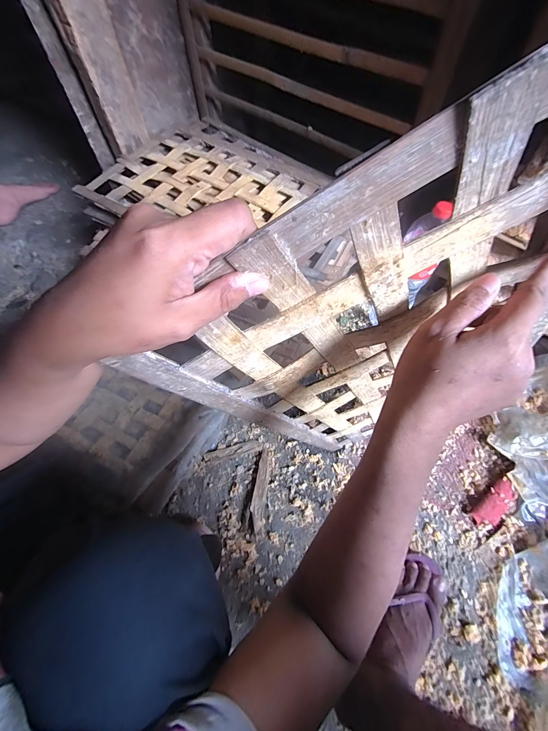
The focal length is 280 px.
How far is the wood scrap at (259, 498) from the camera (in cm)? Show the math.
Opposite edges: (264, 444), (255, 539)
Actual span: about 19.5 cm
Span in pixels = sqrt((264 - 255)^2 + (539 - 444)^2) = 95 px
Depth = focal length * actual span / span in pixels = 280 * 19.5 / 95 = 57.5 cm
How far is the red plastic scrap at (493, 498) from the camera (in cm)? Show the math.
Opposite edges: (511, 481), (475, 524)
Actual span: about 10.7 cm
Span in pixels = sqrt((511 - 475)^2 + (524 - 481)^2) = 56 px
Depth = focal length * actual span / span in pixels = 280 * 10.7 / 56 = 53.5 cm
